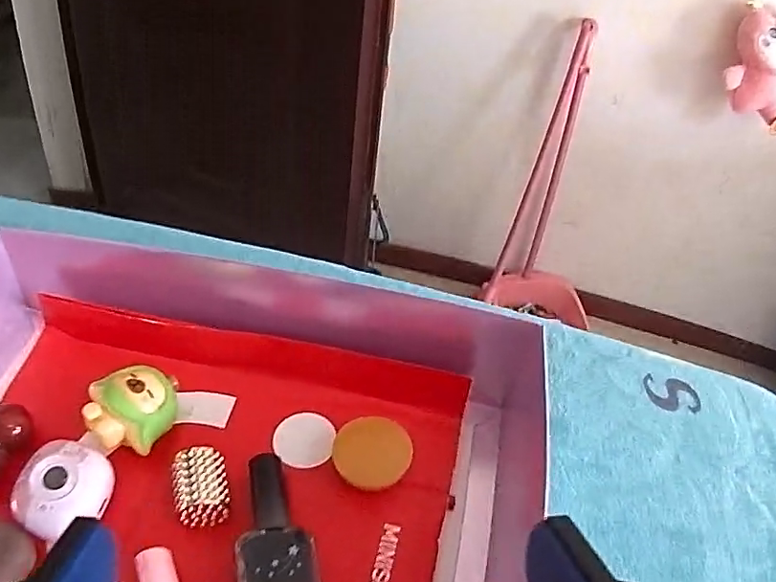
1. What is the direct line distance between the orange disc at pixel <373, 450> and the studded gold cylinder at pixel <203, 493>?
Around 7.9 cm, point to point.
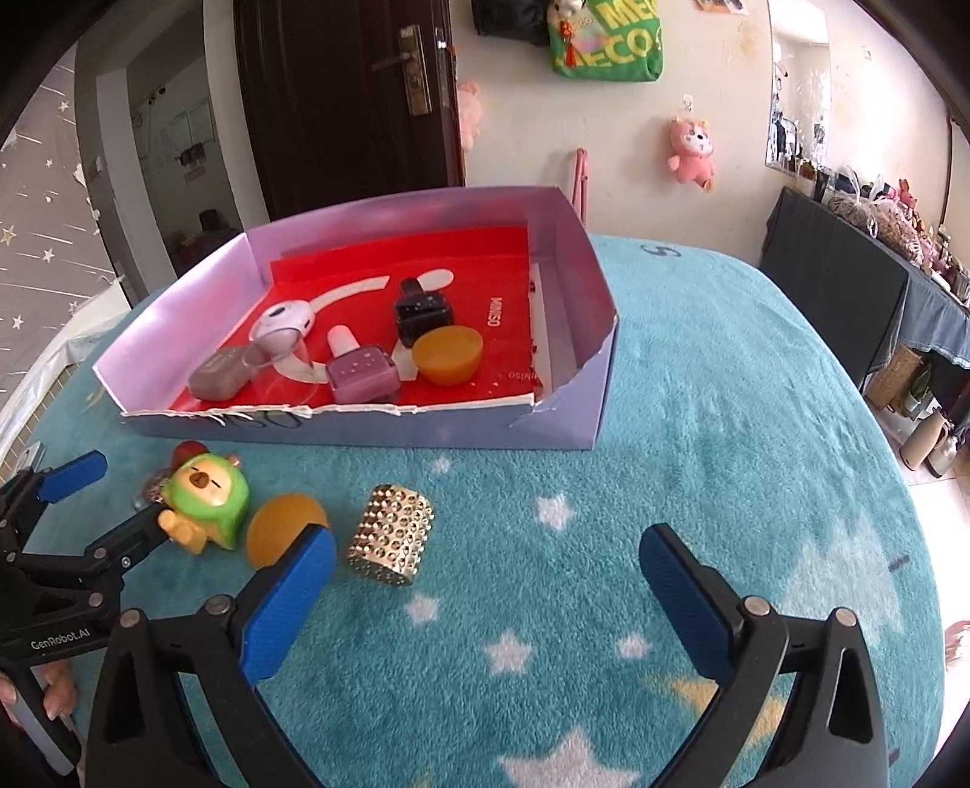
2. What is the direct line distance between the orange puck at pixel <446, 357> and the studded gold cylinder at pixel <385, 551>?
Around 10.1 cm, point to point.
